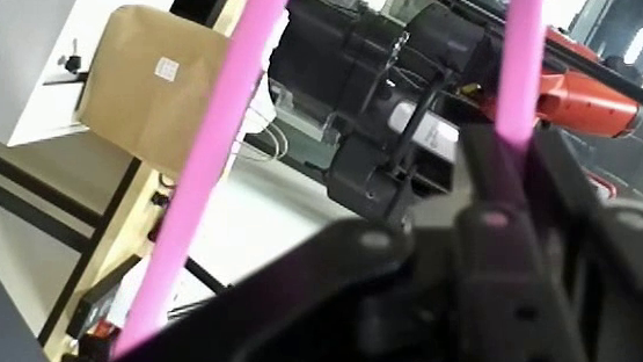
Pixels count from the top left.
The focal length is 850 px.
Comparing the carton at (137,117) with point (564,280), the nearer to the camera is point (564,280).
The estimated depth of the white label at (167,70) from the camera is 154 cm.
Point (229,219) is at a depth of 246 cm.
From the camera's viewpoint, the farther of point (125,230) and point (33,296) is point (33,296).
